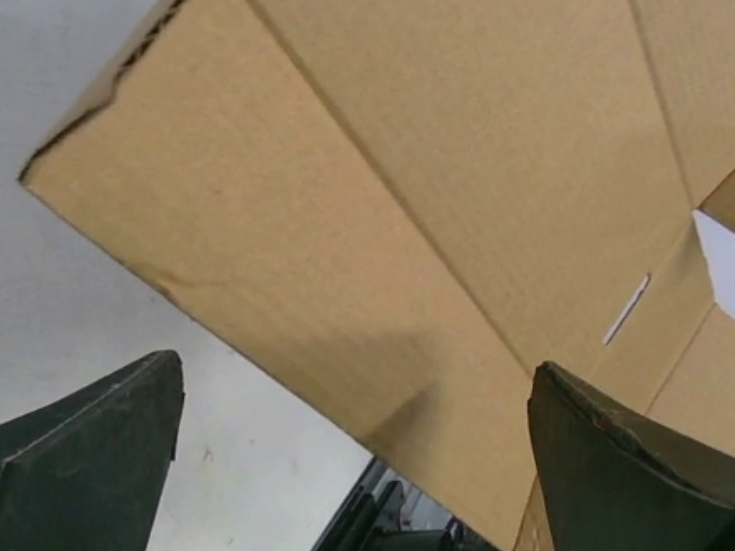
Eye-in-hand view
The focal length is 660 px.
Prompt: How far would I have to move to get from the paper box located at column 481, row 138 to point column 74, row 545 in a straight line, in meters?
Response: Straight line: 0.109m.

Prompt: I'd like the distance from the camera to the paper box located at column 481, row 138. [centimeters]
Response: Its depth is about 14.4cm.

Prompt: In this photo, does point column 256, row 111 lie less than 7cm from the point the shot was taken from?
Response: no

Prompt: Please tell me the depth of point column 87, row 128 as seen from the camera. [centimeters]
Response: 8.7cm or so.

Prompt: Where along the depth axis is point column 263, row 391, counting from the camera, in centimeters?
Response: It's 40.2cm away.

